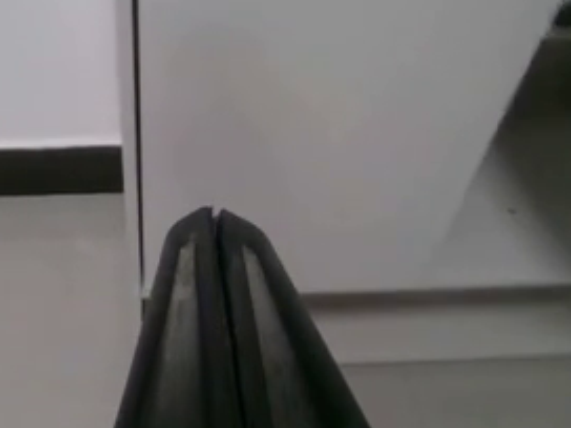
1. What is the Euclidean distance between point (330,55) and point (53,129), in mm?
Roughly 373mm.
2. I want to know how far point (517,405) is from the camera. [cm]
Around 64.7cm.
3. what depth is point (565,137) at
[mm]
688mm, roughly.
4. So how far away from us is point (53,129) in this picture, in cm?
It's roughly 65.7cm from the lens.
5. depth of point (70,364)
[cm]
Depth: 58.3cm.
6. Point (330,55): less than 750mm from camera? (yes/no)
Yes.
